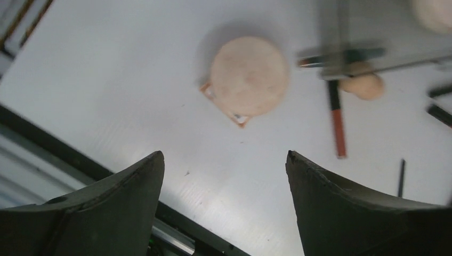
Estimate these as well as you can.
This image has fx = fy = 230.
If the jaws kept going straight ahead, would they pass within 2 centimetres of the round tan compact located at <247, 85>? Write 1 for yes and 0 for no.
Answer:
0
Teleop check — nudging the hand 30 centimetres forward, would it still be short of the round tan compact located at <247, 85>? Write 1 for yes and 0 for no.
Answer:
0
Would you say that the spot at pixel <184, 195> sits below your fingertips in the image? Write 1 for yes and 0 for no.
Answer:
1
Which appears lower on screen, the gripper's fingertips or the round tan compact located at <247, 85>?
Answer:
the gripper's fingertips
